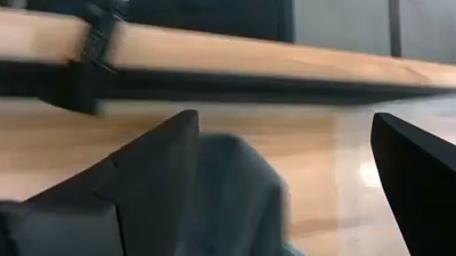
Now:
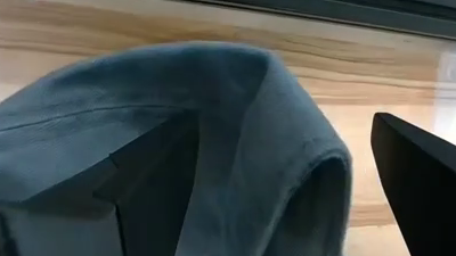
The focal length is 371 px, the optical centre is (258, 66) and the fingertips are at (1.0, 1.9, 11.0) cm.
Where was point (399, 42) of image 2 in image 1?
[308, 111]
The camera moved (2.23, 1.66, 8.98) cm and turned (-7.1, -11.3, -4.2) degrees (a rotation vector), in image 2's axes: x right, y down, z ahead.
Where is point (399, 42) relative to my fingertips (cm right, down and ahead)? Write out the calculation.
Same point in image 1: (308, 111)
Lens distortion: small
Without the rotation = (308, 111) rotated by (7.1, 11.3, 4.2) degrees = (383, 72)
Disparity in y = 72 − 42 = 30 px
Pixels from centre = 72 − 66 = 6 px
Depth = (focal length × move down − pixels from centre × move ahead) ÷ disparity = (371 × 1.66 − 6 × 8.98) ÷ 30 = (615.86 − 53.88) ÷ 30 = 561.98 ÷ 30 = 18.7 cm
Right of the camera = (x − centre x) × depth ÷ focal length = (399 − 258) × 18.7 ÷ 371 = 7.1 cm
Down from the camera = (y − centre y) × depth ÷ focal length = (42 − 66) × 18.7 ÷ 371 = -1.2 cm
From the fingertips = (right, down, depth) − fingertips = (7.1, -1.2, 18.7) − (1.0, 1.9, 11.0) = (6.1, -3.1, 7.7) cm
Is that point where the fingertips would close? no
